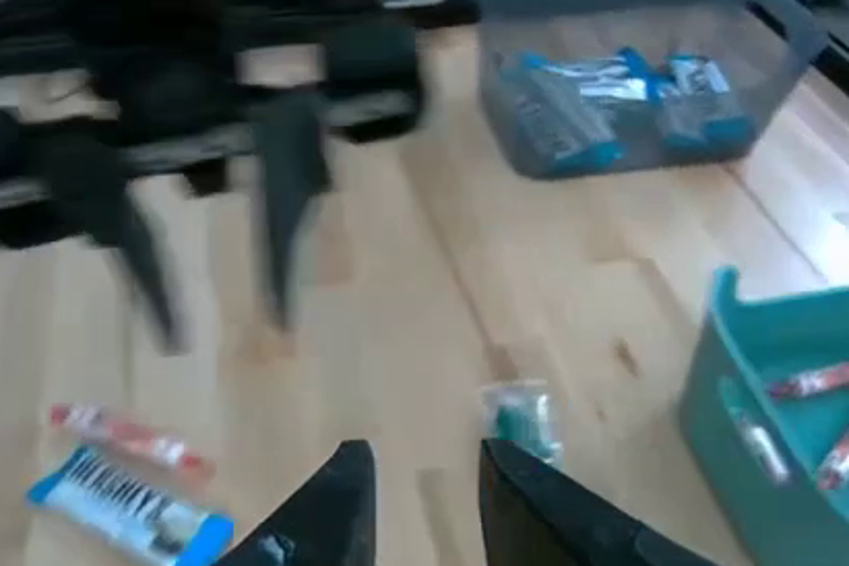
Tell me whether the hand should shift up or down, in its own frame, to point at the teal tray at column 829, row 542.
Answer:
You'd move down.
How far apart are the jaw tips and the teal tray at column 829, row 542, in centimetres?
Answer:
My estimate: 19.8 centimetres.
